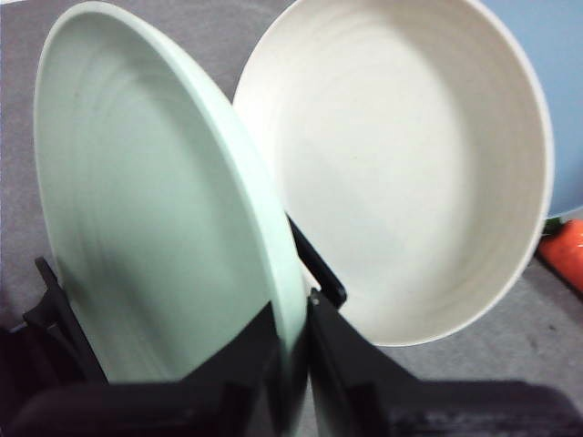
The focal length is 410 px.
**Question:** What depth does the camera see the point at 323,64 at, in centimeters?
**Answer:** Roughly 24.9 cm.

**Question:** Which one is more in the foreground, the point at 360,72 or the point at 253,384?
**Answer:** The point at 253,384.

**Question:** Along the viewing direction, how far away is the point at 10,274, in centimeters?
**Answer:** Roughly 28.4 cm.

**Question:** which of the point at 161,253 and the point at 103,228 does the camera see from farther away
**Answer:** The point at 103,228.

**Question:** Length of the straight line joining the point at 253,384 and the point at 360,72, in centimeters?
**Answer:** Roughly 20.7 cm.

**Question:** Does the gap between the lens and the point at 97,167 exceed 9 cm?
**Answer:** Yes.

